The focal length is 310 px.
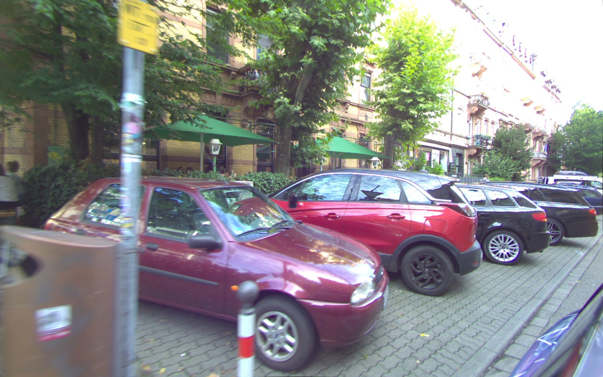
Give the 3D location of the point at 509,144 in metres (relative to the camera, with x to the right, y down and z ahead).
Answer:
(18.38, -3.35, 27.01)

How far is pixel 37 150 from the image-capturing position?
8.57 metres

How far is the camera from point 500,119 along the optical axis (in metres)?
34.0

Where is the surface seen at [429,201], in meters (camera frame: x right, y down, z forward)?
(1.73, 0.21, 4.08)

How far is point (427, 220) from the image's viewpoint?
13.2 feet

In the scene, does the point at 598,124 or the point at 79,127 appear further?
the point at 598,124

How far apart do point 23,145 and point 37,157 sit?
56 centimetres

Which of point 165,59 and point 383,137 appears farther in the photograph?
point 383,137

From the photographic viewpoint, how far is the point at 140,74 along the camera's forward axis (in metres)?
1.38

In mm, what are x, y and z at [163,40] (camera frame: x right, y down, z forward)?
(-503, -523, 1171)

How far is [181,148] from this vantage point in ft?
36.8

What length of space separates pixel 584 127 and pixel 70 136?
193 ft

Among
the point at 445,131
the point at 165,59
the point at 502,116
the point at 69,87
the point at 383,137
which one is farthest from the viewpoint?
the point at 502,116

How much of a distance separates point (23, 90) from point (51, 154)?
4.95 metres

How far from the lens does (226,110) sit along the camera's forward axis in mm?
6947

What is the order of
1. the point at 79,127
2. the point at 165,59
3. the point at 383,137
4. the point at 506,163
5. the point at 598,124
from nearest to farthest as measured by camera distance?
the point at 165,59 → the point at 79,127 → the point at 383,137 → the point at 506,163 → the point at 598,124

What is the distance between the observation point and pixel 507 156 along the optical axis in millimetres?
26604

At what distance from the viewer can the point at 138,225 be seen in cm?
293

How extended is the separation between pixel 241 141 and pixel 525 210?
8.72 metres

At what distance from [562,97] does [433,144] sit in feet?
164

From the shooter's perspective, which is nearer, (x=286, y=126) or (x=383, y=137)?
(x=286, y=126)

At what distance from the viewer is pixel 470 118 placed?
28.3m

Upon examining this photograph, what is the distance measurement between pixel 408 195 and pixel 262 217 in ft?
6.71
